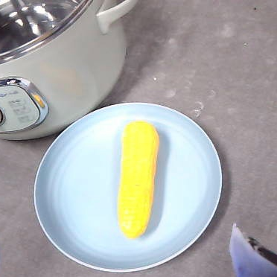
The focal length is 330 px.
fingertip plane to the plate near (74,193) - 23.1 cm
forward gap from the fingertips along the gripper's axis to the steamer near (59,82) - 24.9 cm
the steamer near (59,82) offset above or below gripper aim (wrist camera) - 3.8 cm up
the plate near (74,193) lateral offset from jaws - 4.8 cm left
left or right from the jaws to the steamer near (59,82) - left
